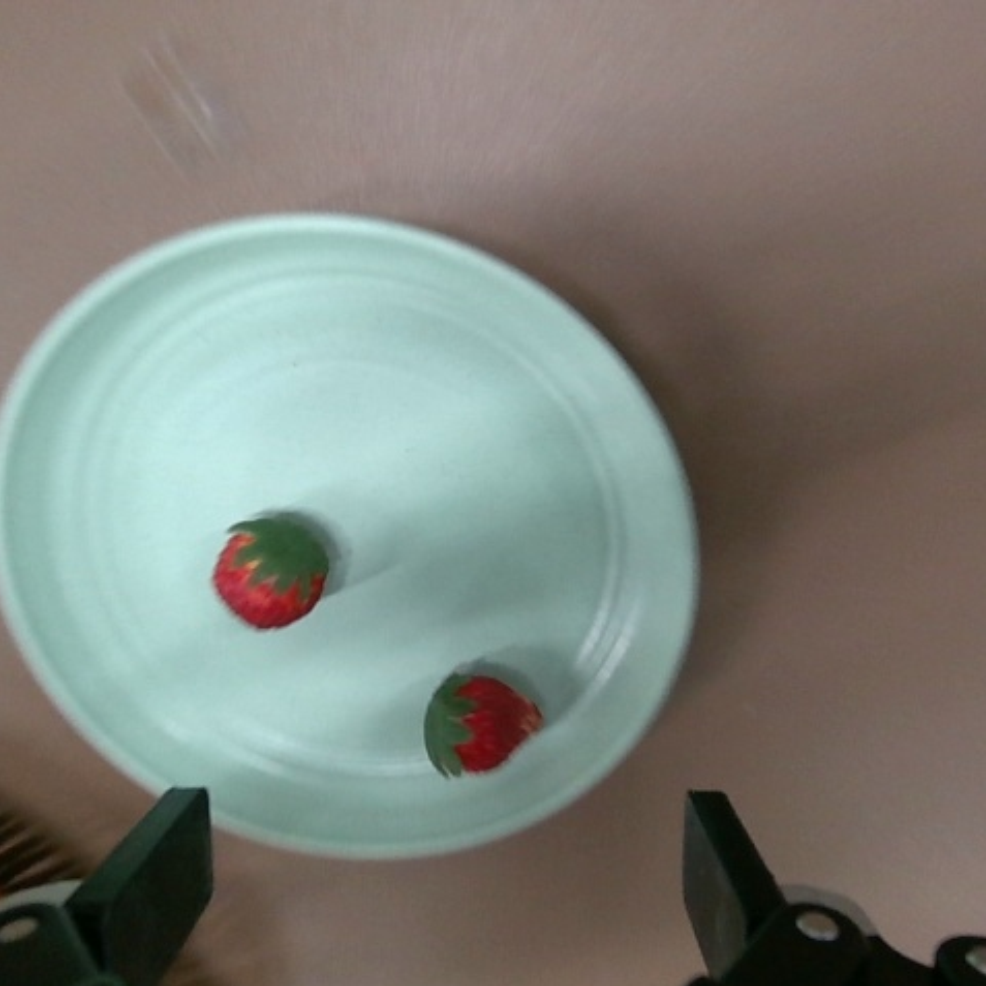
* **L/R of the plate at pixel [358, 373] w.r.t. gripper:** left
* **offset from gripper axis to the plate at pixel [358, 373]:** left by 0.029m, up by 0.093m
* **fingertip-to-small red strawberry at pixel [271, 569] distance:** 0.089m
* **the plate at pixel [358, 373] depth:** 0.224m
